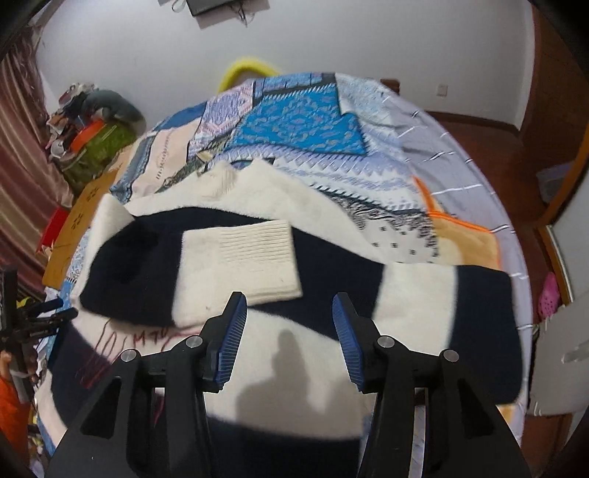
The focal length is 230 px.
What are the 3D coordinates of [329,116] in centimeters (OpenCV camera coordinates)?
(8.5, -26.1, 40.7)

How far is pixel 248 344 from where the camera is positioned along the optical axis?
0.16m

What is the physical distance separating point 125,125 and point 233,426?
75.64 inches

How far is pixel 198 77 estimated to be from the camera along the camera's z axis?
106.4 centimetres

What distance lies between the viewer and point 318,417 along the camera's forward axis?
0.13 m

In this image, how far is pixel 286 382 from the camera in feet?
0.48

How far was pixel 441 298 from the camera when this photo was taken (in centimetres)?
17.7

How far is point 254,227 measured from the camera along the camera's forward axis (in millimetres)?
224

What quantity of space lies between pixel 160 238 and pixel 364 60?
1.43 meters

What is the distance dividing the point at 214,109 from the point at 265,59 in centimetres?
83.7

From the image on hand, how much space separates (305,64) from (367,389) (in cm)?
145.9

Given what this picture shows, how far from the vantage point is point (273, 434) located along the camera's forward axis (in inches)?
4.44

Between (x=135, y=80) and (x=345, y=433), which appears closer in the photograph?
(x=345, y=433)

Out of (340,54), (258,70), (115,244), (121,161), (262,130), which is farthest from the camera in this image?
(258,70)

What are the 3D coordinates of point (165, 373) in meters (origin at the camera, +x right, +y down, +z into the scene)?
(-0.043, 0.046, 0.062)

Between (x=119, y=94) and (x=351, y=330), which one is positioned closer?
(x=351, y=330)

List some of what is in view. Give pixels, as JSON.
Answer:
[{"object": "pink shoe", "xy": [549, 298]}, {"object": "yellow ring", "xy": [247, 68]}]

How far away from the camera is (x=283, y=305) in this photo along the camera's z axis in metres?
0.18
